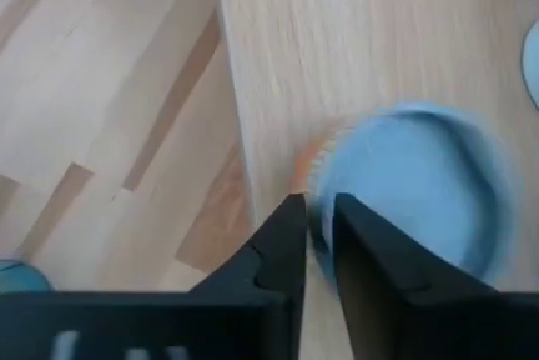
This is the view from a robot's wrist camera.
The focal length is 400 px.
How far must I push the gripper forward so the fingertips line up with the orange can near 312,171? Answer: Approx. 1.1cm
